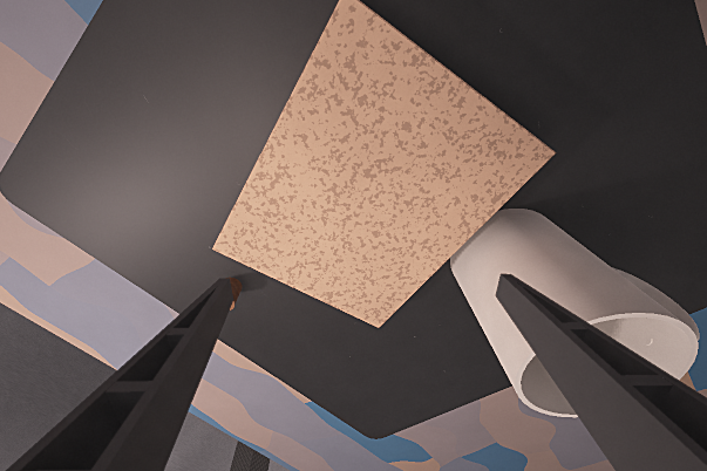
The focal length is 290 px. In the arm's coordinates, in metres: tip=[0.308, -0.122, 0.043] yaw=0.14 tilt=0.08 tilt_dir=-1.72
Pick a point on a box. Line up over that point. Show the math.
Box: at (374, 171)
Going straight down, the gripper lands at: (352, 182)
Offset right in the picture ≈ 0.014 m
Offset up in the picture ≈ 0.007 m
Picture right, in the arm's axes = (cos(yaw), sin(yaw)) = (cos(0.14), sin(0.14)) = (0.990, 0.140)
Picture up, in the arm's axes = (-sin(yaw), cos(yaw)) = (-0.140, 0.990)
Move = offset right · picture right + offset up · picture up = 0.014 · (0.990, 0.140) + 0.007 · (-0.140, 0.990) = (0.013, 0.009) m
Goal = tip + move = (0.308, -0.122) + (0.013, 0.009) = (0.321, -0.113) m
Length of the move = √(0.013² + 0.009²) = 0.016 m
Lined up before moving (within 0.02 m)? 0.016 < 0.02, so yes
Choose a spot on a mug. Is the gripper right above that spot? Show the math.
Mug: at (573, 288)
Going straight down, the gripper lands at: (352, 182)
Offset right in the picture ≈ 0.117 m
Offset up in the picture ≈ -0.039 m
Picture right, in the arm's axes = (cos(yaw), sin(yaw)) = (cos(0.14), sin(0.14)) = (0.990, 0.140)
Picture up, in the arm's axes = (-sin(yaw), cos(yaw)) = (-0.140, 0.990)
Move = offset right · picture right + offset up · picture up = 0.117 · (0.990, 0.140) + (-0.039) · (-0.140, 0.990) = (0.121, -0.022) m
Goal = tip + move = (0.308, -0.122) + (0.121, -0.022) = (0.429, -0.144) m
Length of the move = √(0.121² + (-0.022)²) = 0.123 m
Lined up (within 0.02 m)? 0.123 ≥ 0.02, so no
